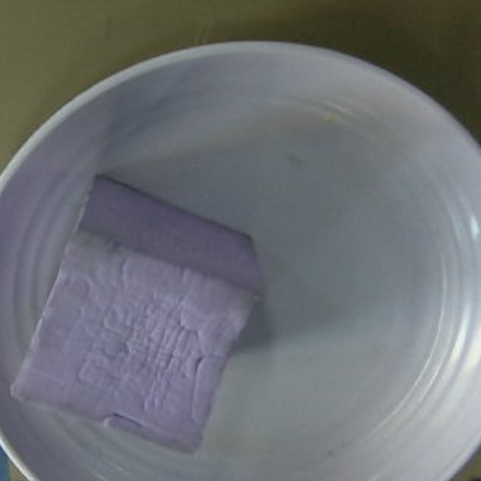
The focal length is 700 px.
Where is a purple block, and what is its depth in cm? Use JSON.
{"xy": [155, 292], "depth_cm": 20.5}
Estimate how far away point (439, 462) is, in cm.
27.2
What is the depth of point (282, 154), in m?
0.25
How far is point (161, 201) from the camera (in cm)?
25.3
